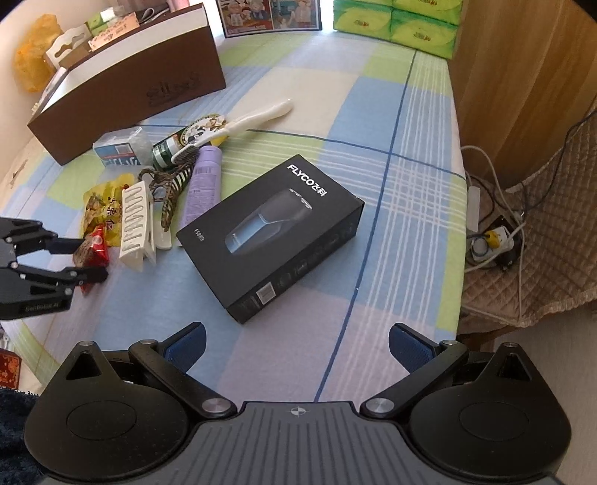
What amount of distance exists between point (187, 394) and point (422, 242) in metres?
0.232

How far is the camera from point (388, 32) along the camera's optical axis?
398mm

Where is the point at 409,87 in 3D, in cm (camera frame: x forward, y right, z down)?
(34.1, 16.7, -25.8)

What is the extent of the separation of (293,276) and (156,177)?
19.7 cm

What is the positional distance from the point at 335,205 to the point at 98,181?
342 millimetres

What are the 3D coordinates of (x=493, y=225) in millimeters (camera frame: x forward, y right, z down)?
(554, 471, -78)

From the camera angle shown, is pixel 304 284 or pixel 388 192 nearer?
pixel 304 284

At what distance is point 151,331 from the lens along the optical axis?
0.726 ft

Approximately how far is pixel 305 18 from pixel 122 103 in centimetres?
41.2

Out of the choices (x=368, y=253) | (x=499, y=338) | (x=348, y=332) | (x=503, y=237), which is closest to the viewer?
(x=348, y=332)

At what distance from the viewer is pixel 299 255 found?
0.194 m

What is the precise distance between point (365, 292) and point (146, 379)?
18.3 cm

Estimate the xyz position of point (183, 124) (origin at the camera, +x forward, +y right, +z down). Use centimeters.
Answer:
(34.3, -16.6, -19.1)

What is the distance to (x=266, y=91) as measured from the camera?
1.163 feet

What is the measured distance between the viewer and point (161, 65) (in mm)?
292

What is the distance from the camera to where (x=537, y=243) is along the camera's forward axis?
0.532 m

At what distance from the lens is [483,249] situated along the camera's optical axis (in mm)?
508

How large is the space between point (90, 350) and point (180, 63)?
0.402 metres

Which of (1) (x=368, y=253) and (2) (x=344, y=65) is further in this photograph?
(2) (x=344, y=65)

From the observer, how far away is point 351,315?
0.710 ft

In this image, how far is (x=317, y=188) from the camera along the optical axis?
0.213 meters

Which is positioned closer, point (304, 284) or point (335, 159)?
point (304, 284)

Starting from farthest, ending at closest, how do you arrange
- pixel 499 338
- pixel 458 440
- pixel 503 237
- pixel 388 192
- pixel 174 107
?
pixel 499 338 > pixel 503 237 > pixel 174 107 > pixel 388 192 > pixel 458 440
